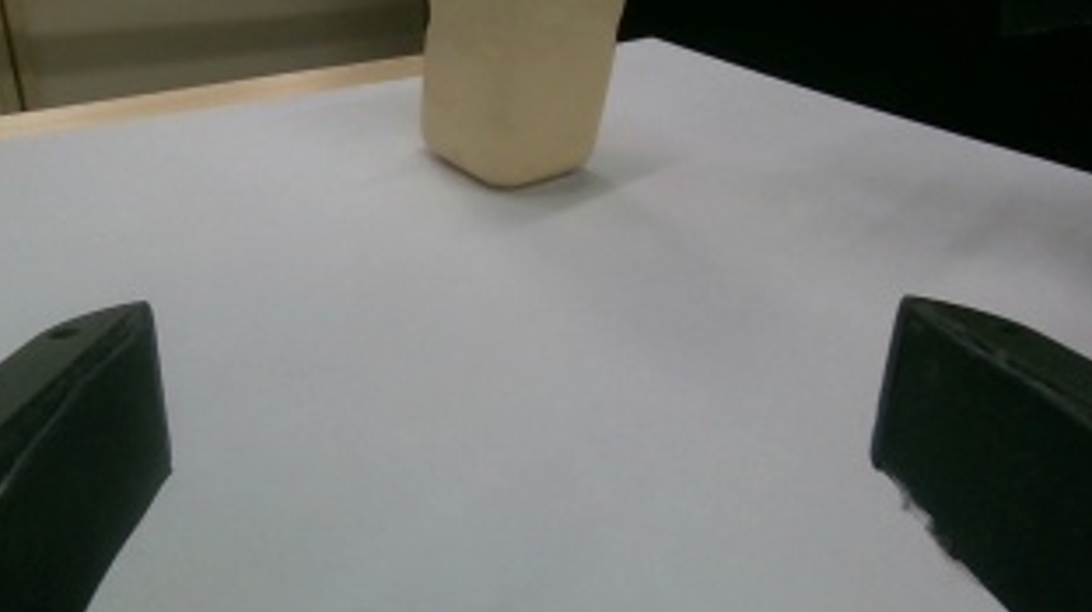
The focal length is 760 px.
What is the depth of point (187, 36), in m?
1.55
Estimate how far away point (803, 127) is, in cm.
55.0
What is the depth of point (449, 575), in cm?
20.4
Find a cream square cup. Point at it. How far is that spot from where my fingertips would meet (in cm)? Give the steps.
Where the fingertips would meet: at (514, 324), depth ≈ 11.2 cm
Cream square cup: at (523, 19), depth ≈ 35.9 cm
Forward = object depth - fingertip depth = 35.9 - 11.2 = 24.7 cm
Right of the fingertips ≈ 2.8 cm
Down from the fingertips ≈ -13.0 cm
Distance = √(forward² + right² + down²) = √(24.7² + 2.8² + (-13.0)²) = 28.1 cm
